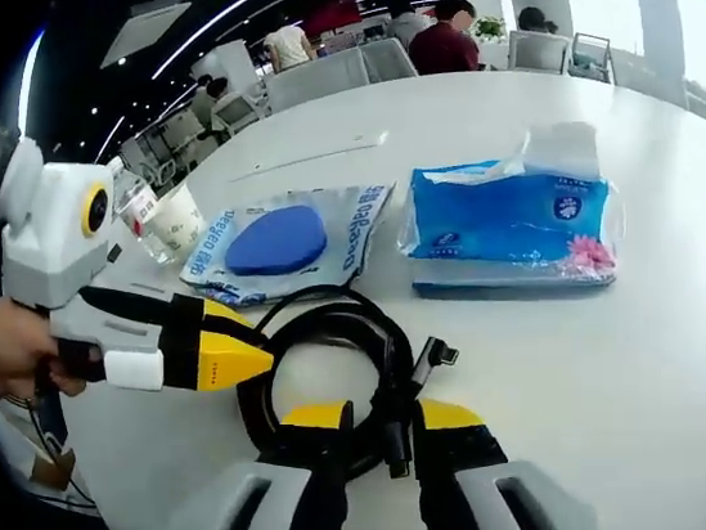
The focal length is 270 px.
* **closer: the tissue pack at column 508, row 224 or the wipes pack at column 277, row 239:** The tissue pack
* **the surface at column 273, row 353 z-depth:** 17.0 centimeters
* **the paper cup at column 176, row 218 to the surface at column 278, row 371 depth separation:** 10.8 centimeters
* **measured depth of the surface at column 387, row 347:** 14.1 centimeters
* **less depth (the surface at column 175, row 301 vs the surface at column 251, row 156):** The surface at column 175, row 301
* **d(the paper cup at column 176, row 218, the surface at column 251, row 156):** 36.1 centimeters
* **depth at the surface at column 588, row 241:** 12.8 centimeters
